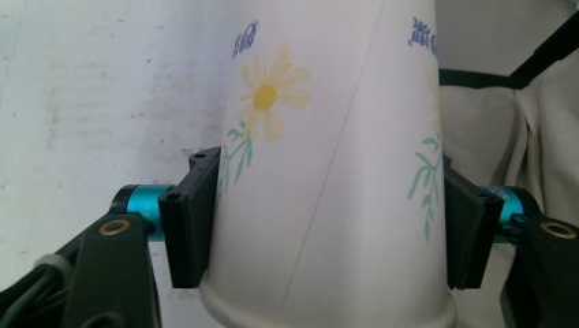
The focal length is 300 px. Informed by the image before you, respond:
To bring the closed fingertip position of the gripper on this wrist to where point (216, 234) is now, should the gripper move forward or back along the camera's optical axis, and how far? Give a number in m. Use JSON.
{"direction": "back", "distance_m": 0.034}

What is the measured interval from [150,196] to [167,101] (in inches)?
6.38

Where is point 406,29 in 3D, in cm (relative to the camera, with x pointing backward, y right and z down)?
(-7.3, 2.9, -3.3)

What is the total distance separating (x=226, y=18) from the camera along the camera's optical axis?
0.249m

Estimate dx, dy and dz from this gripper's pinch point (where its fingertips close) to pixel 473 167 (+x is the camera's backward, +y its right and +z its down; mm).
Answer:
(-290, 242, -3)

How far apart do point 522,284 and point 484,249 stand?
12 millimetres

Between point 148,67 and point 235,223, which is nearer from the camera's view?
point 235,223

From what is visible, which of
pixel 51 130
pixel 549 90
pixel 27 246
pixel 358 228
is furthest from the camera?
pixel 549 90

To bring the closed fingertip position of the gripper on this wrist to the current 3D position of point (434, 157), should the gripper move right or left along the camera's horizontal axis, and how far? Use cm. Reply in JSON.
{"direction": "right", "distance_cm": 2.7}

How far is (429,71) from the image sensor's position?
7.6cm

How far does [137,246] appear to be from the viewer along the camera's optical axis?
0.063m

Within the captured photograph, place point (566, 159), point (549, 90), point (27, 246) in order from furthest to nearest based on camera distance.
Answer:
1. point (549, 90)
2. point (566, 159)
3. point (27, 246)

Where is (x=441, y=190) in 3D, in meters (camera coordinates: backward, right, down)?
(-0.076, 0.039, 0.007)

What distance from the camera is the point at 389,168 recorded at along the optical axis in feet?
0.224

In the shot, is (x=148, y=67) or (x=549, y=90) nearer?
(x=148, y=67)

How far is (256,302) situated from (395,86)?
0.060 meters

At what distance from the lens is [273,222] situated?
0.069 metres

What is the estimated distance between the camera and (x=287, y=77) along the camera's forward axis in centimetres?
7.1

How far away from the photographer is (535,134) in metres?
0.429

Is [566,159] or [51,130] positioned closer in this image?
[51,130]

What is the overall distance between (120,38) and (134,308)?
25.1cm

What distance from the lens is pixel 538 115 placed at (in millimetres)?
439

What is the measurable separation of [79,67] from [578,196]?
0.558 meters

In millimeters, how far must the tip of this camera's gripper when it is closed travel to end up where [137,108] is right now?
173

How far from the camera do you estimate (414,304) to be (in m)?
0.067

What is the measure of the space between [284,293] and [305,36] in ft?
0.196

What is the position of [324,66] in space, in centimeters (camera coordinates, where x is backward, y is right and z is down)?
(-7.0, 0.8, -2.3)
